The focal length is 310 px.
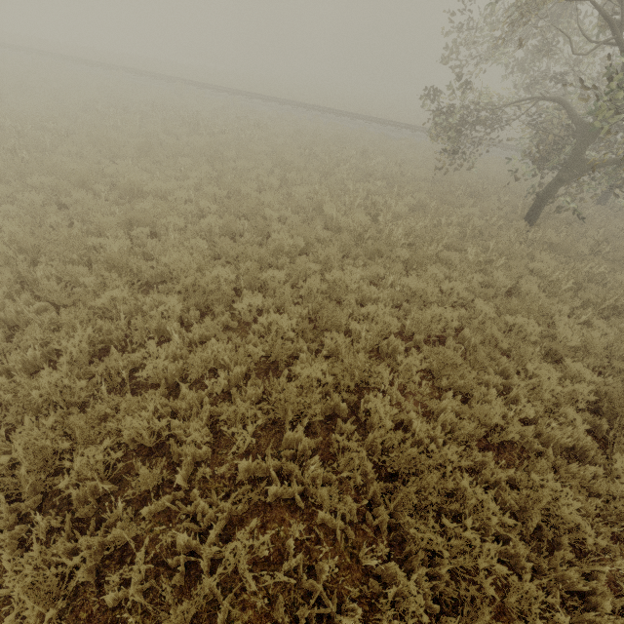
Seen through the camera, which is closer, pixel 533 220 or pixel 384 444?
pixel 384 444

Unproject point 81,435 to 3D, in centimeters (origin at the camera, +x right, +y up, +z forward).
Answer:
(-252, -135, 341)

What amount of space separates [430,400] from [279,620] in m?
3.48

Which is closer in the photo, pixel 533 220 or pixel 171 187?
pixel 171 187

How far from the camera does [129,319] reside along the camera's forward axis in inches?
212

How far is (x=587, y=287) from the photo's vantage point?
8.56 meters

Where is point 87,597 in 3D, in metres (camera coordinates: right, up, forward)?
(-2.04, -2.59, 2.84)

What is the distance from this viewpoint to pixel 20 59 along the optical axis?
21250mm

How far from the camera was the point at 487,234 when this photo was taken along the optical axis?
1009 cm

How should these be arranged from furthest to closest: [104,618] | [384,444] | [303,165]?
[303,165]
[384,444]
[104,618]

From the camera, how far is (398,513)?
359 centimetres

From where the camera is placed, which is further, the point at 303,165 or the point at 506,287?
the point at 303,165

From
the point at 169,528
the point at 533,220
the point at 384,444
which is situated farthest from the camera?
the point at 533,220

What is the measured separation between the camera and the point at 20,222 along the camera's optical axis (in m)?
6.32

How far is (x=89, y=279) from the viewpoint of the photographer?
5648 millimetres

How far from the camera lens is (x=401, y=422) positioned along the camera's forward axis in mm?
4715

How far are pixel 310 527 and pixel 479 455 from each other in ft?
8.31

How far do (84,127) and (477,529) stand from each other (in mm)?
16679

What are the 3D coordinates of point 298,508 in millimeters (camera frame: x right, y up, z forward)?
(-153, -2290, 3637)

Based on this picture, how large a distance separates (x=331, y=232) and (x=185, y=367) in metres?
5.71
